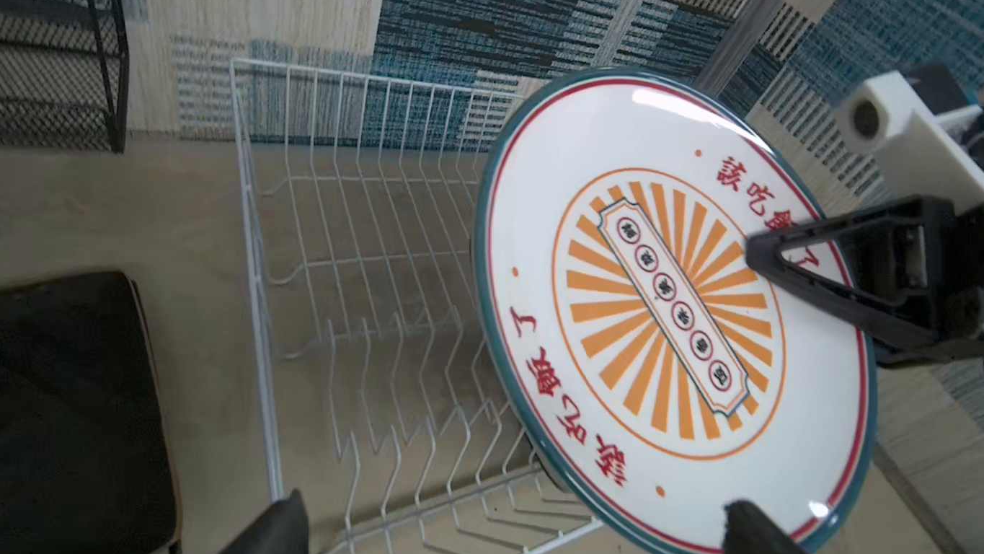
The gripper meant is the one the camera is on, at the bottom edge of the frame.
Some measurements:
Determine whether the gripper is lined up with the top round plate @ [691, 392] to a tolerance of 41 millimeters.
nope

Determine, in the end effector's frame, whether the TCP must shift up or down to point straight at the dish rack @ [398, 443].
It's down in the gripper's frame.

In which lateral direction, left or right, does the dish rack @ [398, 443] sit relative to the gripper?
Easy: left.

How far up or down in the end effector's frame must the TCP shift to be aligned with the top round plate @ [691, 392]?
It's 48 millimeters down.

